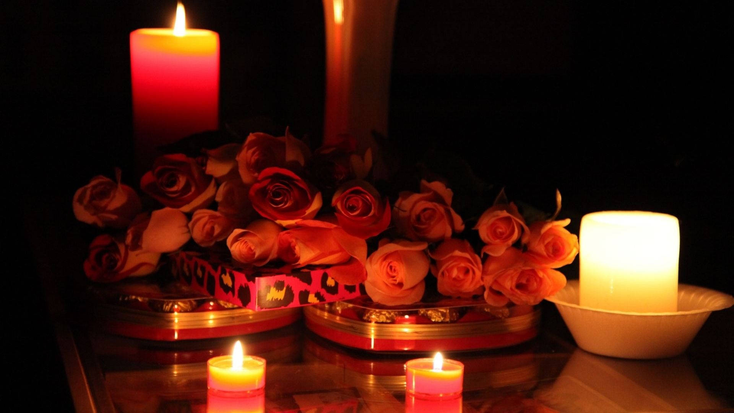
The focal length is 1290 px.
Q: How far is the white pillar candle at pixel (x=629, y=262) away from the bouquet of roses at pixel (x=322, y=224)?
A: 9.4 in
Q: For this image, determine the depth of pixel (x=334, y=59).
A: 44.9 in
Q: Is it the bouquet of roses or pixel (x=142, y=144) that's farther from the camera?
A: Pixel (x=142, y=144)
